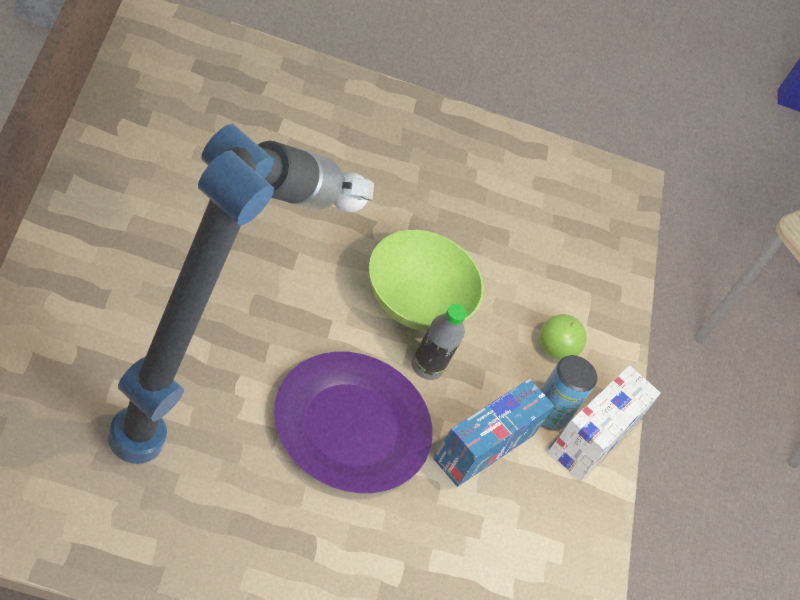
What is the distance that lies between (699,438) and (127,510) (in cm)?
182.5

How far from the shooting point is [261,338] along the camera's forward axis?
7.533 ft

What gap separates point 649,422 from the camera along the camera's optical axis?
138.57 inches

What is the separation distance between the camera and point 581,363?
7.509 ft

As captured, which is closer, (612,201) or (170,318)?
(170,318)

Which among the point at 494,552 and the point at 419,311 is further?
the point at 419,311

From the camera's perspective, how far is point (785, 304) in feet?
12.706

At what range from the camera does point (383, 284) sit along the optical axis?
7.908 feet

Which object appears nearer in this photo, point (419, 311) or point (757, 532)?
point (419, 311)

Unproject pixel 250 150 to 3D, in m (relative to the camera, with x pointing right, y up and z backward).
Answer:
(-0.181, 0.181, -1.815)

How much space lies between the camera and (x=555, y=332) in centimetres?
239.1

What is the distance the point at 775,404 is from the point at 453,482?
1651 millimetres

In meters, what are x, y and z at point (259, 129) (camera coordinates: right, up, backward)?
(-0.239, 0.290, -2.543)

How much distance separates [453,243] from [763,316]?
163.4 centimetres

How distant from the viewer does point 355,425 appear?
2249 mm

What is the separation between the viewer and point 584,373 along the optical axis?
7.477ft

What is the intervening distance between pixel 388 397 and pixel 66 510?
523 millimetres
